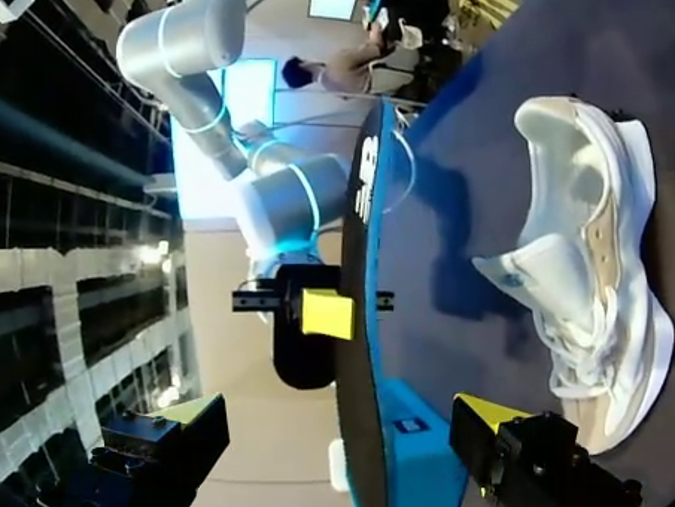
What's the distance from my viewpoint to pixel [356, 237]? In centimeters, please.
Close to 15.9 centimeters.
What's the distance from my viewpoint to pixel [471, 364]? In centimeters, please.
Close to 44.3 centimeters.
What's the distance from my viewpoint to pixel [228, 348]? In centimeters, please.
Close to 243.8 centimeters.
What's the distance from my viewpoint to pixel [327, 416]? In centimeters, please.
Close to 250.0 centimeters.
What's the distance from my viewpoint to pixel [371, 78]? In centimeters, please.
Close to 174.3 centimeters.
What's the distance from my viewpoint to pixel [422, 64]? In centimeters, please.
Close to 182.9 centimeters.
